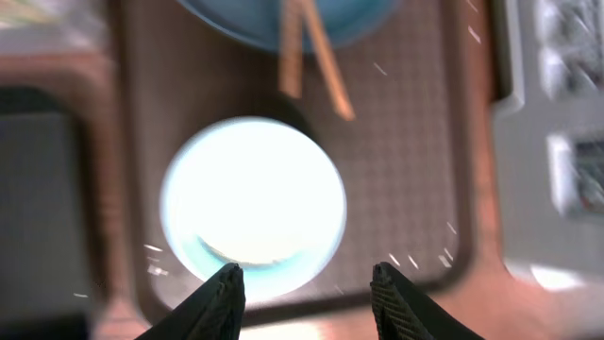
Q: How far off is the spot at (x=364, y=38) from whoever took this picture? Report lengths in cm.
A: approx. 27.6 centimetres
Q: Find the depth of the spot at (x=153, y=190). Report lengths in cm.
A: approx. 24.1 centimetres
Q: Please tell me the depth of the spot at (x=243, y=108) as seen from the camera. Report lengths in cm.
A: approx. 25.5 centimetres
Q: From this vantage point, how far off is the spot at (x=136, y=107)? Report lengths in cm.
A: approx. 23.9 centimetres
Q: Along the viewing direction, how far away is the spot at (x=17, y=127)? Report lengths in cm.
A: approx. 22.3 centimetres
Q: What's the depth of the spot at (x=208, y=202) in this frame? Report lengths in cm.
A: approx. 23.2 centimetres
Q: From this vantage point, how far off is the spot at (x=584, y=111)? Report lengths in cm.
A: approx. 22.3 centimetres
